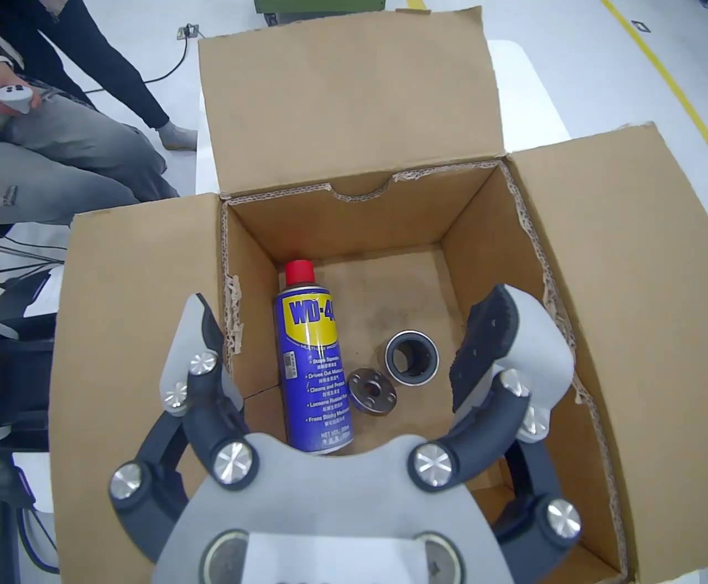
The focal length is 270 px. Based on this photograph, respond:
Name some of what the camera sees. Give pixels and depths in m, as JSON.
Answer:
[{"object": "open box", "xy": [354, 100], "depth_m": 0.199}, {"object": "spray can", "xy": [311, 360], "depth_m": 0.254}]

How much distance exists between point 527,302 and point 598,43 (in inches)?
102.31

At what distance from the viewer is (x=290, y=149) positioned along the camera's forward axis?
0.201 m

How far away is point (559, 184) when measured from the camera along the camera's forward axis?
18.6 centimetres

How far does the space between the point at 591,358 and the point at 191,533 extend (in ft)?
0.715

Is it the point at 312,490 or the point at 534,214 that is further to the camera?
the point at 534,214

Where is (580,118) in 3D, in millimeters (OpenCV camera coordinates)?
(1257, -859, 1259)

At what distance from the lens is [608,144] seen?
0.602 feet

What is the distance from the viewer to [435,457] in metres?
0.053

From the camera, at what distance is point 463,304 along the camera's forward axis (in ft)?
1.030

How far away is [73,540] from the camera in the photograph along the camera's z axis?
0.452ft

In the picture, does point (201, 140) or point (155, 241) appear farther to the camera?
point (201, 140)

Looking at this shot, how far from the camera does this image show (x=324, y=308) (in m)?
0.275

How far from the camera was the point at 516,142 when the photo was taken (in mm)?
392

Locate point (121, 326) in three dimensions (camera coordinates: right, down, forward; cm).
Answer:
(-14.8, 3.0, 17.3)

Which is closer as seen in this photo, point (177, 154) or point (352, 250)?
point (352, 250)

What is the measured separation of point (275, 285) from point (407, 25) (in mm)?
271

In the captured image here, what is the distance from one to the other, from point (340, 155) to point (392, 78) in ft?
0.240
